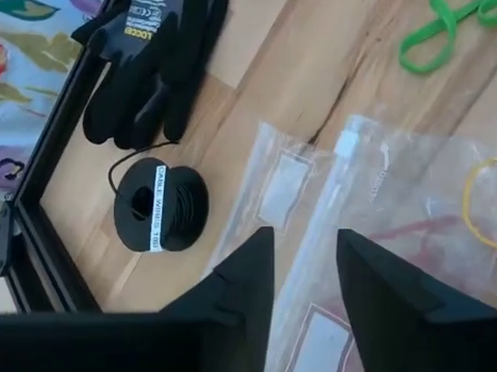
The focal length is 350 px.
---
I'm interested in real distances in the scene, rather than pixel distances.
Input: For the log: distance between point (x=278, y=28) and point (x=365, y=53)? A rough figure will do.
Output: I get 7 cm.
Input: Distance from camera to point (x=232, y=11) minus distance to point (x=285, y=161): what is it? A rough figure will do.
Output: My estimate is 5 cm.
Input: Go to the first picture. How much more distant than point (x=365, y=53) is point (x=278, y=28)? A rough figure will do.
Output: Estimated 4 cm.
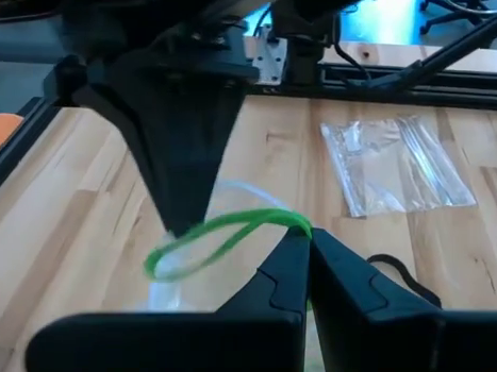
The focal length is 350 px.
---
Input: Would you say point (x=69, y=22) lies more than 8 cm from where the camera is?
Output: Yes.
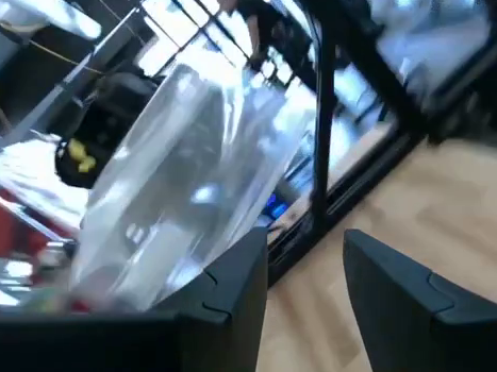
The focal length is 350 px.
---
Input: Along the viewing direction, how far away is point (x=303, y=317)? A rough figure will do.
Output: Its depth is about 46 cm.
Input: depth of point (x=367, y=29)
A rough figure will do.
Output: Roughly 47 cm from the viewpoint.
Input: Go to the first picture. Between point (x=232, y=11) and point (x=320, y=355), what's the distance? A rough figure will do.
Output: roughly 26 cm
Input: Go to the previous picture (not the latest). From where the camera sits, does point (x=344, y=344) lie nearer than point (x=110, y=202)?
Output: Yes.
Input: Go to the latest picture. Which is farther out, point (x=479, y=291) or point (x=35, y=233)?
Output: point (x=35, y=233)
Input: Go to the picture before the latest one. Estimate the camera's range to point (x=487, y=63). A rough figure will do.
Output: That's 56 cm.
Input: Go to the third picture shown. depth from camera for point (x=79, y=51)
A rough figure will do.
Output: It's roughly 389 cm from the lens.
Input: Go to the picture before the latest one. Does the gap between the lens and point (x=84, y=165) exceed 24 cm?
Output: Yes.
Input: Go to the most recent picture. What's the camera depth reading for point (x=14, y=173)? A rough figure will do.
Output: Close to 259 cm.
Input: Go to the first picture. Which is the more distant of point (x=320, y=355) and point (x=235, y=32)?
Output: Point (x=235, y=32) is the farther one.
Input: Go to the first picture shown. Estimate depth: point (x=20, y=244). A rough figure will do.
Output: 40 cm from the camera.
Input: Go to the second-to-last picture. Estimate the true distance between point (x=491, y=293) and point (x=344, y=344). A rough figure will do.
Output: About 34 cm, straight-line.
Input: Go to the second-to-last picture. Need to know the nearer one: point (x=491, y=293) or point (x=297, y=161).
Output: Looks like point (x=491, y=293).
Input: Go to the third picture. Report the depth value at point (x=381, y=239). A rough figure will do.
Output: 45 cm.
